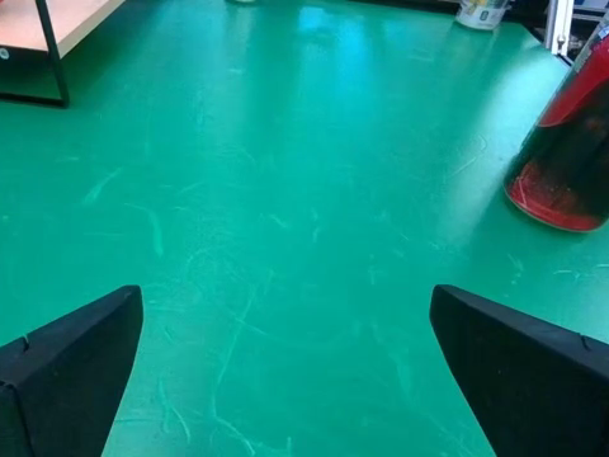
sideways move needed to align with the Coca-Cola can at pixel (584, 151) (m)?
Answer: Right 0.196 meters
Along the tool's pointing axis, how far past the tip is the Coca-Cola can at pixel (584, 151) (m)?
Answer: 0.157 meters
